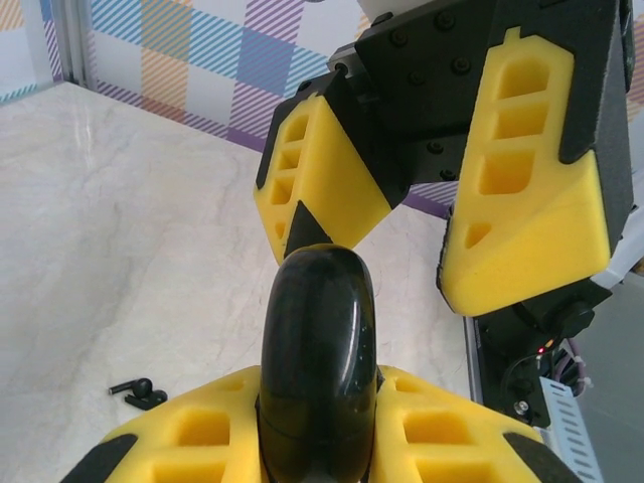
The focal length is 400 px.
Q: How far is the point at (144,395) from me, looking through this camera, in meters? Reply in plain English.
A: From the viewpoint of this photo, the point at (144,395) is 0.320 m away.
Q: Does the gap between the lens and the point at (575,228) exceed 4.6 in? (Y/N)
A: N
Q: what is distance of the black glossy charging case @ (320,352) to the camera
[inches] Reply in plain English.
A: The depth of the black glossy charging case @ (320,352) is 2.4 in.
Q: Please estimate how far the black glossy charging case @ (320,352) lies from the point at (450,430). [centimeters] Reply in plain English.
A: The real-world distance between the black glossy charging case @ (320,352) and the point at (450,430) is approximately 2.7 cm.
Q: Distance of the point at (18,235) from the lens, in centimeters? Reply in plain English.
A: In camera coordinates, the point at (18,235) has a depth of 41.0 cm.
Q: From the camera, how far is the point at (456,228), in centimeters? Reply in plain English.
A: The z-distance from the camera to the point at (456,228) is 8.7 cm.
